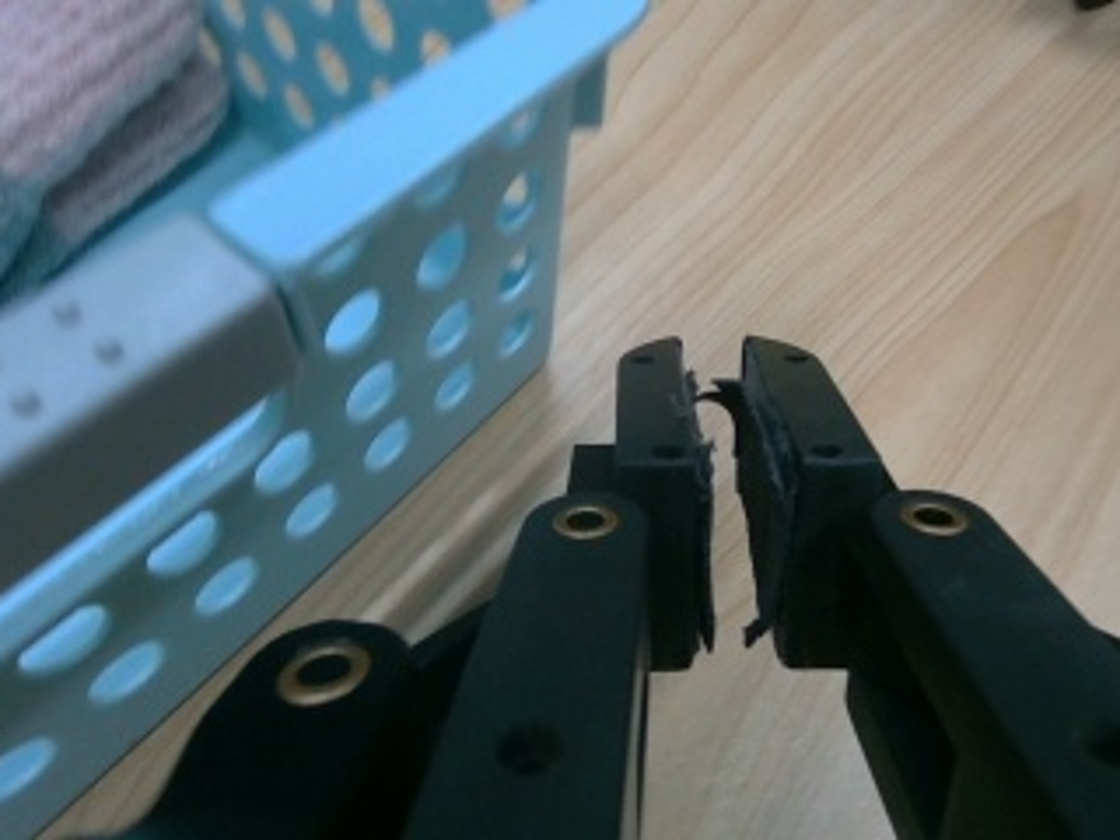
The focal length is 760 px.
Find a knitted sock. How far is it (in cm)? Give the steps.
Location: (162, 131)
Endpoints: (7, 270), (223, 80)
Size in pixels = √((223 - 7)² + (270 - 80)²) = 288 px
Actual size ≈ 6.0 cm
Depth = focal length × actual size / size in pixels = 760 × 6.0 / 288 = 15.8 cm
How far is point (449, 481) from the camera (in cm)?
14.2
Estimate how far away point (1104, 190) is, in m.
0.217
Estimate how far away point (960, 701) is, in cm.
5.7
